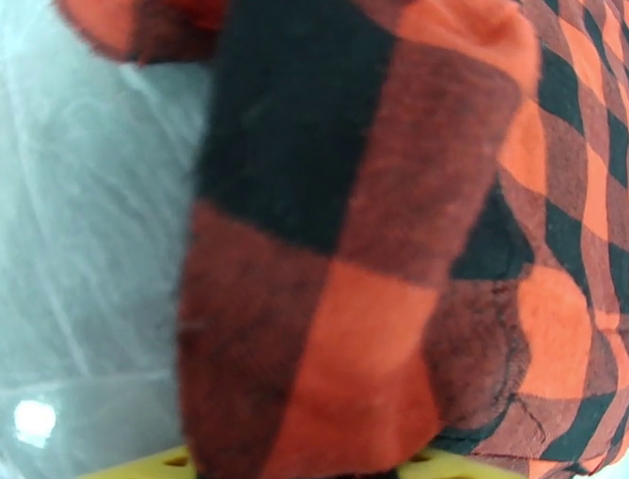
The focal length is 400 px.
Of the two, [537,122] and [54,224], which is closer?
[54,224]

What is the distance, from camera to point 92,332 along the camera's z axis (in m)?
0.076

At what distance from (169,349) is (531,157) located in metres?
0.127

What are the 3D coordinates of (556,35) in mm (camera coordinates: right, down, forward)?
(113, -96, 136)

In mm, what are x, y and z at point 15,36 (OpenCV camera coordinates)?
(-74, -53, 65)

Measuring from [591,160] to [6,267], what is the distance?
8.54 inches

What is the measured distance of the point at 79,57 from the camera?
0.241 ft

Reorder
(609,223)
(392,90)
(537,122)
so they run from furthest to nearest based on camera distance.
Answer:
(609,223) → (537,122) → (392,90)

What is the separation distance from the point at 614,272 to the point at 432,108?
0.168 meters

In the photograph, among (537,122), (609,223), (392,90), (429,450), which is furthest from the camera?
(609,223)

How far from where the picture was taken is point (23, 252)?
6.9 centimetres

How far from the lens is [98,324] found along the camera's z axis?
0.077m

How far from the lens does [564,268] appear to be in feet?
0.416

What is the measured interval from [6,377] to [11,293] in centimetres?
2.1

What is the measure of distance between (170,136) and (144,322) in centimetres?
4.2

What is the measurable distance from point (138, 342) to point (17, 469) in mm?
53

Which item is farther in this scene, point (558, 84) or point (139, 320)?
point (558, 84)

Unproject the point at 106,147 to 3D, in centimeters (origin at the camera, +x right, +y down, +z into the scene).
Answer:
(-4.6, -2.1, 7.8)

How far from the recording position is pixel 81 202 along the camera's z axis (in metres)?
0.075

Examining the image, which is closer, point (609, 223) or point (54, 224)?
point (54, 224)

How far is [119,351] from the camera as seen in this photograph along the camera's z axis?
3.09 inches

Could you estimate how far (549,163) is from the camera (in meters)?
0.126

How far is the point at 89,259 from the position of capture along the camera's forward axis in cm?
7.6
